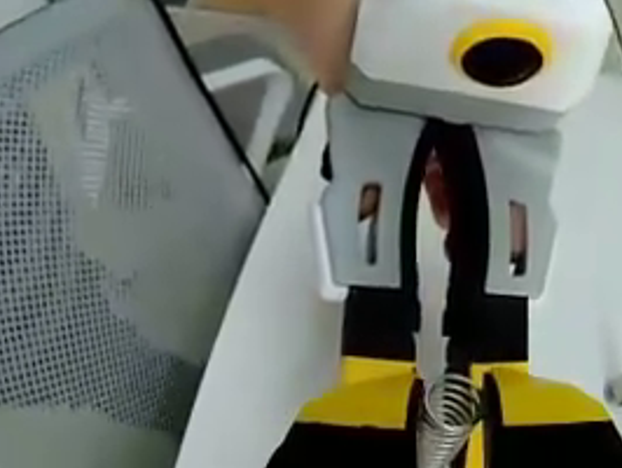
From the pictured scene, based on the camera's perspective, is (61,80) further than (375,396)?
Yes

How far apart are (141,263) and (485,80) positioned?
19.5 cm

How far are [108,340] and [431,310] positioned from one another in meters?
0.177

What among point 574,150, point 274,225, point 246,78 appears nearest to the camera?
point 274,225

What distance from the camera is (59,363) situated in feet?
0.675

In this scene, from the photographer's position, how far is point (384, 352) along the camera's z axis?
14.7 cm

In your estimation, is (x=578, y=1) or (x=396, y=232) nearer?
(x=578, y=1)

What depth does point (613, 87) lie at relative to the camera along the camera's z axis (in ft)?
1.462

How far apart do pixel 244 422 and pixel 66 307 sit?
100 millimetres

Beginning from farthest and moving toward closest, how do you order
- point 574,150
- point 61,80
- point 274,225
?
point 574,150 > point 274,225 > point 61,80

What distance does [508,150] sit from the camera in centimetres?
16.0

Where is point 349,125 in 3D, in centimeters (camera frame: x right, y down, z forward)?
(1.2, -3.6, 16.0)

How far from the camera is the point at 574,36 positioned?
10.6 centimetres

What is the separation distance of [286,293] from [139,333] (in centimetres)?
8.9

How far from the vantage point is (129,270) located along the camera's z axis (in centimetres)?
24.6

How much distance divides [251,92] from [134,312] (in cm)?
57.6

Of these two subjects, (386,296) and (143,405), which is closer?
(386,296)

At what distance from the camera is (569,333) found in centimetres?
25.7

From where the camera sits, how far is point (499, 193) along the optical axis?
157mm

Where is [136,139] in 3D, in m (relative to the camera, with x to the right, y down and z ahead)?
(-0.094, -0.046, 0.248)

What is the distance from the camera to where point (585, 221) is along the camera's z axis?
1.039 feet

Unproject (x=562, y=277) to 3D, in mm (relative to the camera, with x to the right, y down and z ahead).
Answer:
(157, 31, 285)
